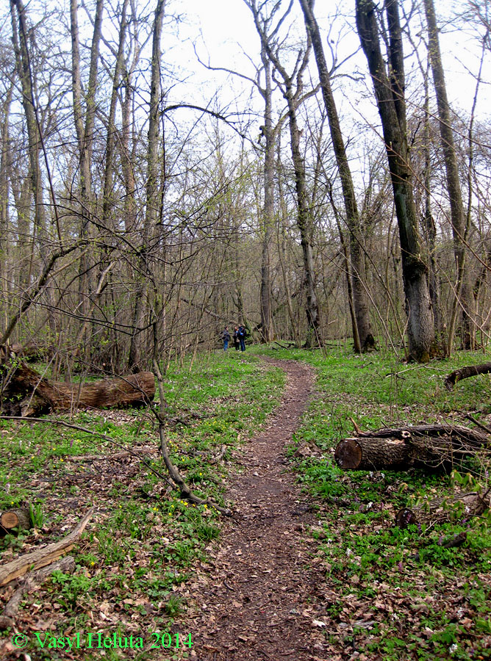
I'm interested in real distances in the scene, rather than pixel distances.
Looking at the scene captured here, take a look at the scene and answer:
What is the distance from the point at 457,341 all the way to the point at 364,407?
851cm

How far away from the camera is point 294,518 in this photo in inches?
196

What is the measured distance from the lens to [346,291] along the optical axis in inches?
963

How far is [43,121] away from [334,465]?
6492 millimetres

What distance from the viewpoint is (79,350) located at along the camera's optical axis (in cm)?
901

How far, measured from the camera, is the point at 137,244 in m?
5.79

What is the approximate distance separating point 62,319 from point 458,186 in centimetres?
1167

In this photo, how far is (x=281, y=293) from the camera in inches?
1272

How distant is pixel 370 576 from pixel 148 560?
6.52 ft

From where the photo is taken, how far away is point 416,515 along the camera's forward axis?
4.37m

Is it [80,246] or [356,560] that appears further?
[80,246]

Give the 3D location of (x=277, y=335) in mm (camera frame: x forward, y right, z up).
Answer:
(30922, 2250, -336)

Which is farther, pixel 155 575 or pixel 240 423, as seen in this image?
pixel 240 423

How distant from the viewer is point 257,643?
10.6ft

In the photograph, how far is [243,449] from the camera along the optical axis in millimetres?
7277

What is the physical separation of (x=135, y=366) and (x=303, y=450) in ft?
22.0

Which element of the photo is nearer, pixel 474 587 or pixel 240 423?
pixel 474 587

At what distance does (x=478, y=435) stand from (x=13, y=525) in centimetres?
480

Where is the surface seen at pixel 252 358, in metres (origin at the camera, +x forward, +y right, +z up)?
(20.22, 0.32, -1.30)

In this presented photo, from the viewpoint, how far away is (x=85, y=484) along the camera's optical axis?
5508 mm

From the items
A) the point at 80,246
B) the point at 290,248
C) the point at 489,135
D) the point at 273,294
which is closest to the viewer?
the point at 80,246

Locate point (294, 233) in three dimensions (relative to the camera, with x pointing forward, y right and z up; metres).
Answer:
(23.92, 2.66, 5.26)

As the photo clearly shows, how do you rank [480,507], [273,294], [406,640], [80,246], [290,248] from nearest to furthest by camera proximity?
[406,640] → [480,507] → [80,246] → [290,248] → [273,294]
